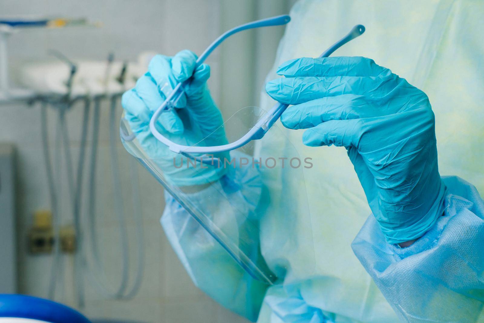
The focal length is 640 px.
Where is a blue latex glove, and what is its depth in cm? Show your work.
Position in the image: (370, 134)
Edge pixels: (305, 58), (438, 215)
Size in pixels = sqrt((438 - 305)^2 + (215 - 58)^2) = 206 px
Actual size: about 15.4 cm
Depth = focal length * actual size / size in pixels = 640 * 15.4 / 206 = 47.8 cm
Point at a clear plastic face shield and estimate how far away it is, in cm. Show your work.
Position in the image: (236, 176)
Edge pixels: (176, 85), (300, 277)
Size in pixels = sqrt((300 - 176)^2 + (277 - 85)^2) = 229 px
Actual size: about 19.3 cm
Depth = focal length * actual size / size in pixels = 640 * 19.3 / 229 = 53.9 cm
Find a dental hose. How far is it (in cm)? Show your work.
Position in the image: (71, 188)
Edge pixels: (64, 103), (80, 304)
Size in pixels = sqrt((80 - 64)^2 + (304 - 103)^2) = 202 px
Actual size: about 33.7 cm
Depth = focal length * actual size / size in pixels = 640 * 33.7 / 202 = 106.8 cm
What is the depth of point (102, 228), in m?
1.152
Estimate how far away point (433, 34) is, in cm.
54.8
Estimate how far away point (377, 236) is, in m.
0.505
